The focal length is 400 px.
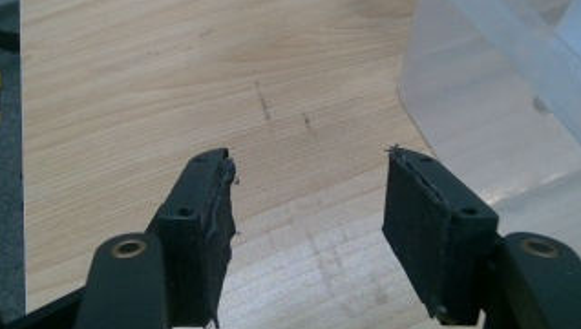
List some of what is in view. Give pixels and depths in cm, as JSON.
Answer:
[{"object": "bin wall", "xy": [521, 57], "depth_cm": 12.4}]

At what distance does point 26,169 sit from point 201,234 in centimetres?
21.1

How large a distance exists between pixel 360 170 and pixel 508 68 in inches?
3.45

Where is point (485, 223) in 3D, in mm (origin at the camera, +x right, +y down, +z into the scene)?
(35, 11, 73)

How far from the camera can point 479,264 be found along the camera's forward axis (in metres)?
0.076

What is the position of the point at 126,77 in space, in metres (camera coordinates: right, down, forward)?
(-0.108, -0.057, 0.256)

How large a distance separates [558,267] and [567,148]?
101 mm

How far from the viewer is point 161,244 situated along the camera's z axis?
7.2cm

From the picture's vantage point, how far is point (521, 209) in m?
0.188

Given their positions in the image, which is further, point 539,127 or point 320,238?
point 320,238

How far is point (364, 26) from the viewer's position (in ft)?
0.849

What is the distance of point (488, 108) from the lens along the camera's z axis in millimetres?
166

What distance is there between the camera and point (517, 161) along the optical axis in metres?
0.169

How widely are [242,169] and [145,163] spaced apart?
58mm

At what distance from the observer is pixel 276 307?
0.187 meters

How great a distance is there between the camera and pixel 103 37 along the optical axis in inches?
10.78

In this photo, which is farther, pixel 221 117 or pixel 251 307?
pixel 221 117
